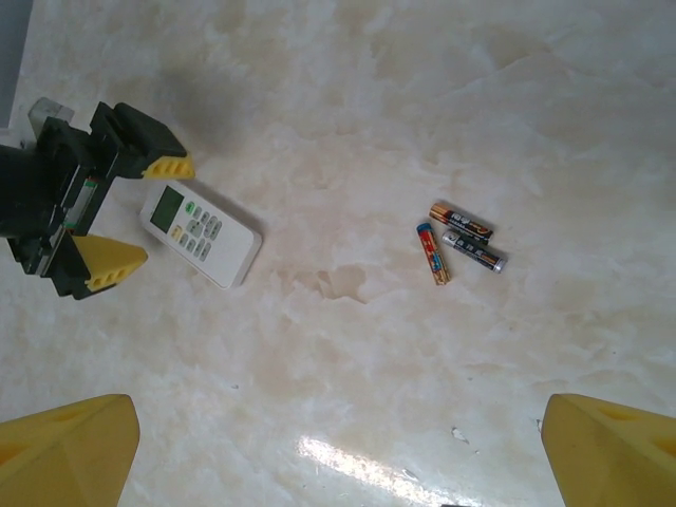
Prompt: What direction, left or right, puts the gripper in line with the remote located at (222, 247)? Return JSON.
Response: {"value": "left"}

Prompt: What distance along the pointing axis separates the jaws from the remote located at (222, 247)? Report lengths in centimeters. Return JSON.
Response: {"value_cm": 24.3}

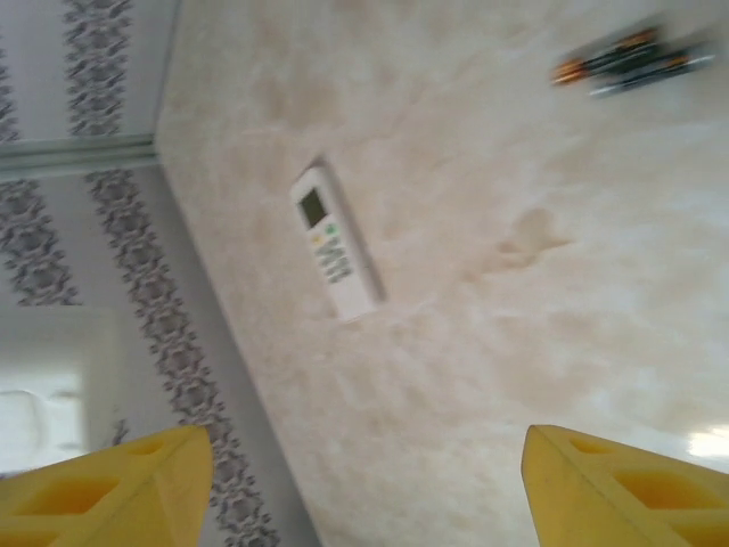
Prompt: What direction, left or right, puts the gripper in line with the shorter white remote located at (345, 270)? Return JSON.
Response: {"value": "left"}

Prompt: What distance along the pointing axis separates the jaws from the shorter white remote located at (345, 270)? Report lengths in centimeters. Return JSON.
Response: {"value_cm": 27.2}

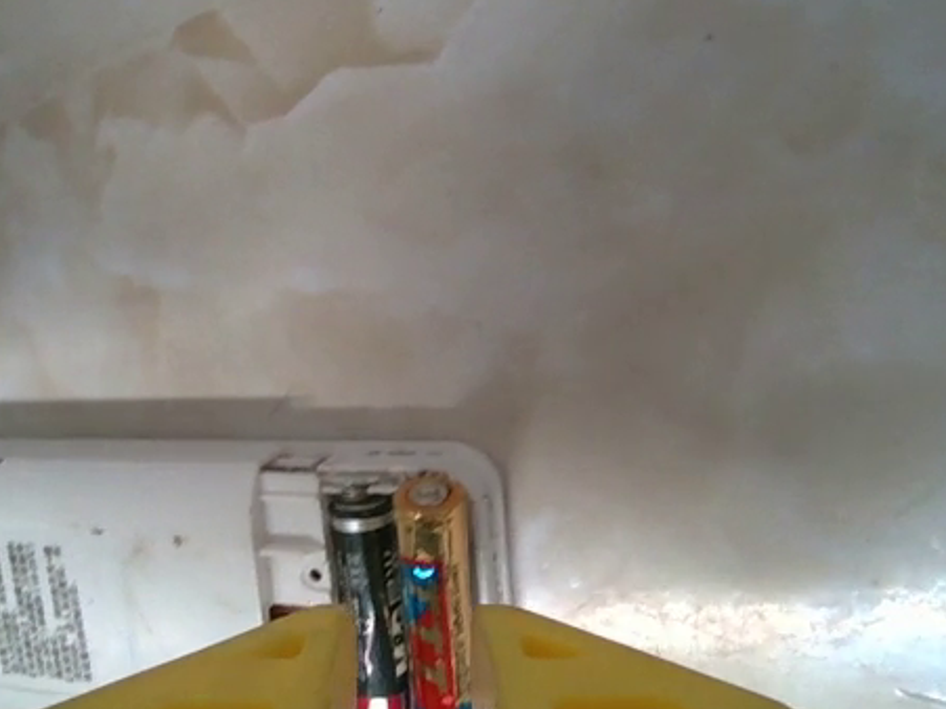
Prompt: What distance along the pointing axis separates the jaws from the battery located at (359, 514)? Report lengths in centimeters. Return JSON.
Response: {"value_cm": 3.2}

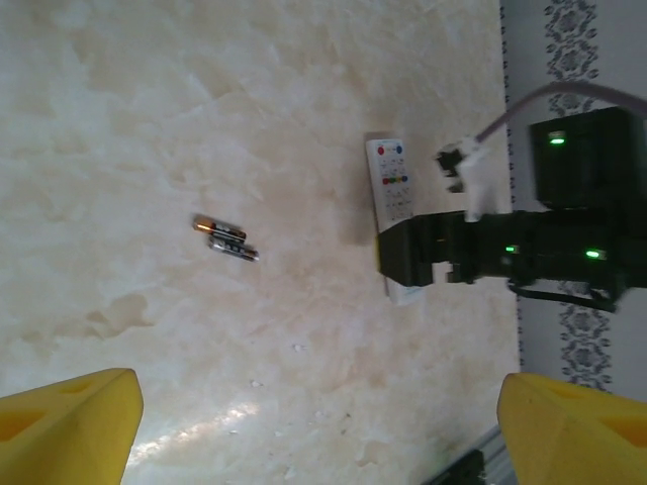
Prompt: What distance along the pointing axis separates the jaws from the white remote control located at (385, 154)? Report lengths in centimeters. Return JSON.
Response: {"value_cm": 35.8}

